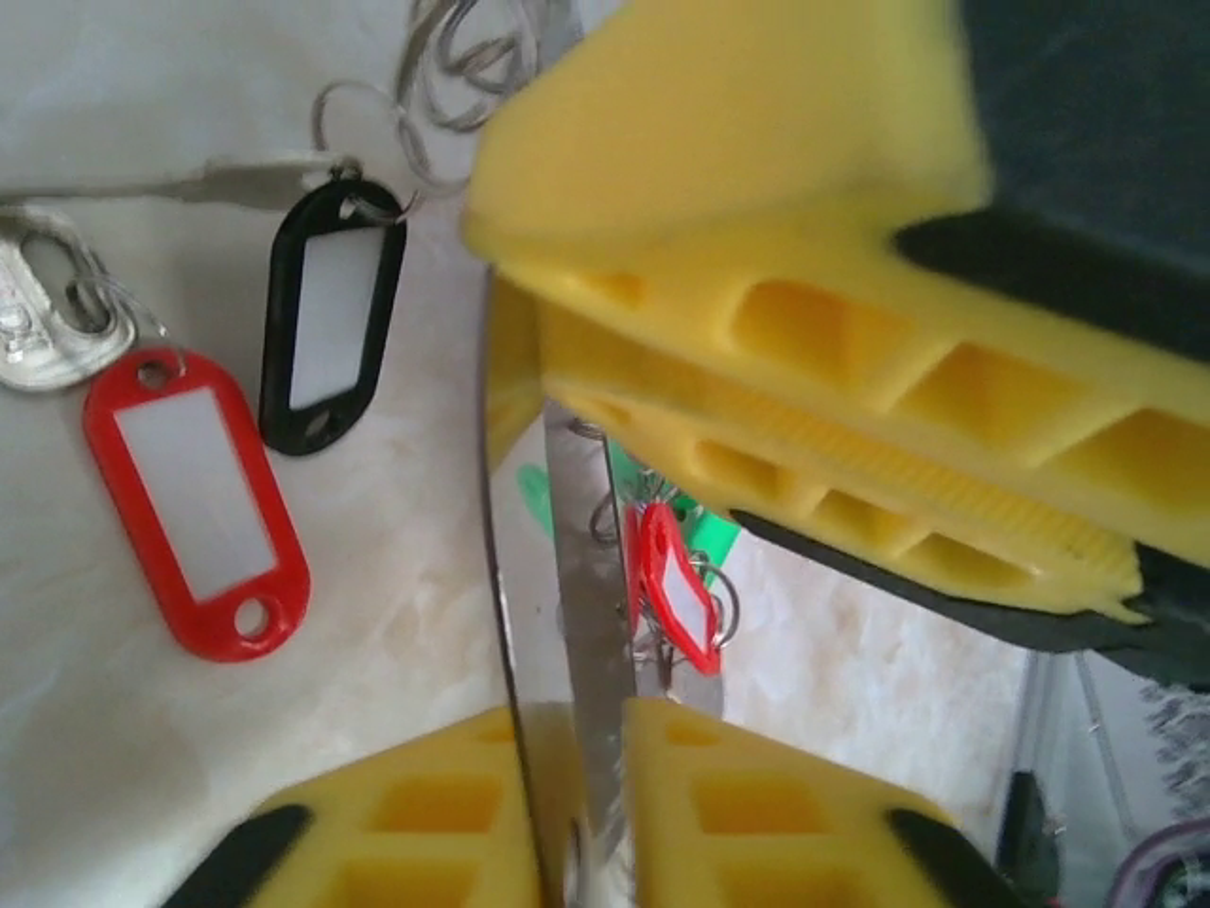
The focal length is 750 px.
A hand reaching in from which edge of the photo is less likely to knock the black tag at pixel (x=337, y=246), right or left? right
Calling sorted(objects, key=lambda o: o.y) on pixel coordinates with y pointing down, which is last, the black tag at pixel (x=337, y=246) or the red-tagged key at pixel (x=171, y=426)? the red-tagged key
